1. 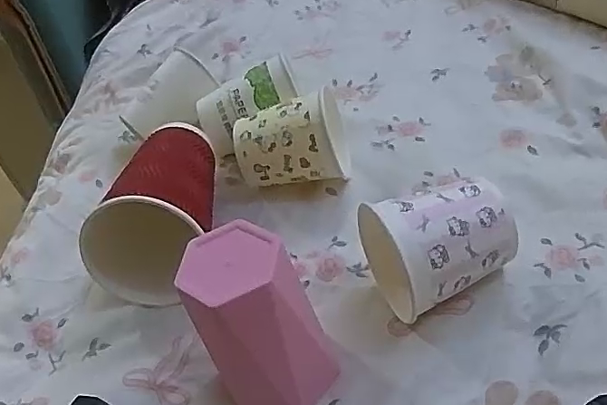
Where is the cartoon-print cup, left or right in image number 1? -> Right.
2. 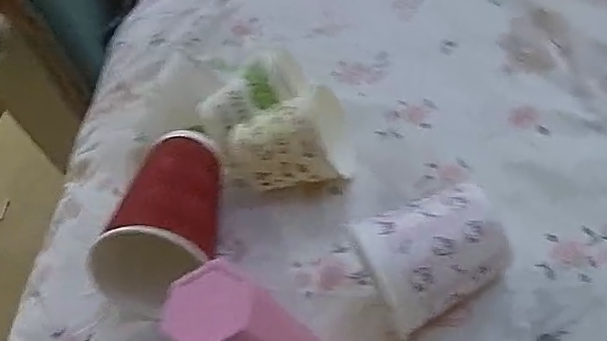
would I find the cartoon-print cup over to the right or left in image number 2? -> Right.
